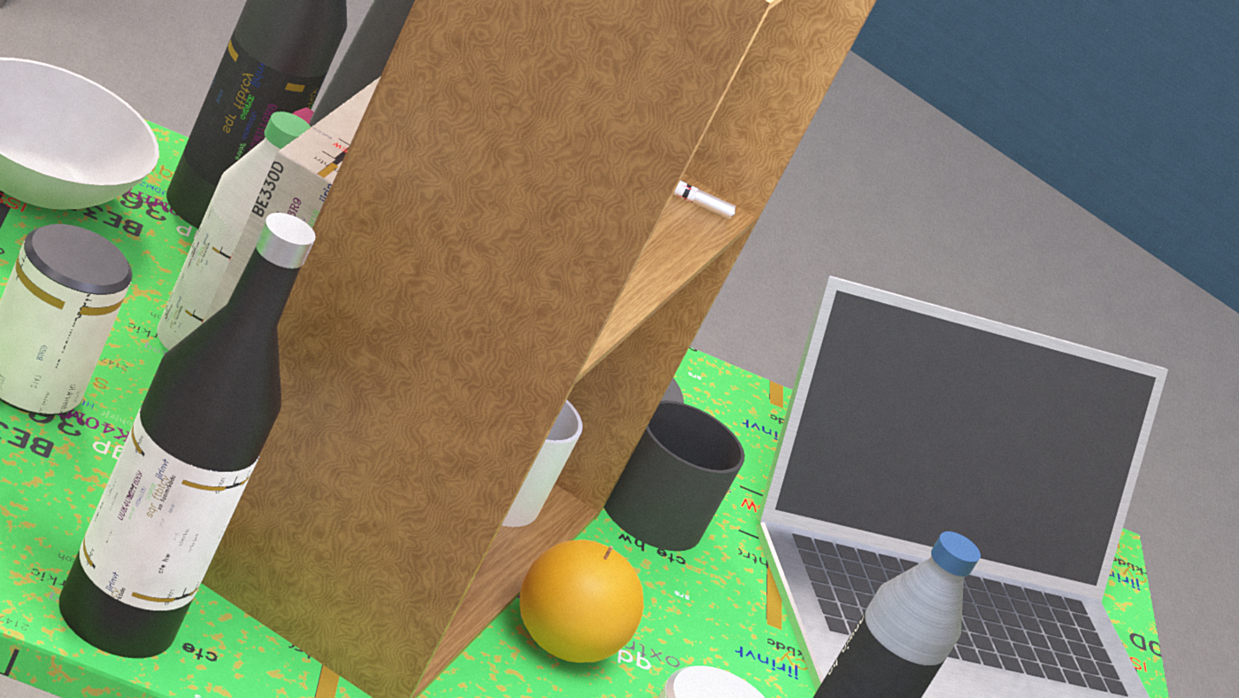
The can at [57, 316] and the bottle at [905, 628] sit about 2 ft from each other.
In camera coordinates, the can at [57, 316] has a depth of 6 ft.
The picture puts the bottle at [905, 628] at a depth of 6 ft.
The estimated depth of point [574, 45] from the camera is 6 ft.
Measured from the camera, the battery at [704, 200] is 7 ft away.
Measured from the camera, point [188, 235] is 7 ft away.
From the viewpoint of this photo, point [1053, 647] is 7 ft away.
